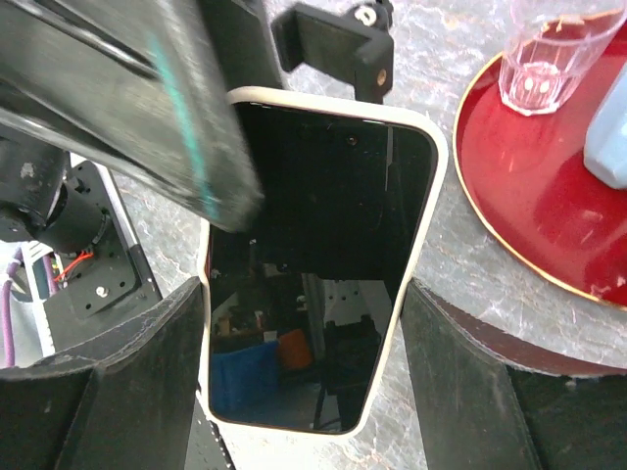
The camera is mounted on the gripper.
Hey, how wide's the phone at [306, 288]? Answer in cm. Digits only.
7.5
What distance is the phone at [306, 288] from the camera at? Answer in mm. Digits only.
143
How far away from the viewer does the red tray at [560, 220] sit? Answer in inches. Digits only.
12.7
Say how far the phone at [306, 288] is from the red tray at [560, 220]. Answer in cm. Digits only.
28.3
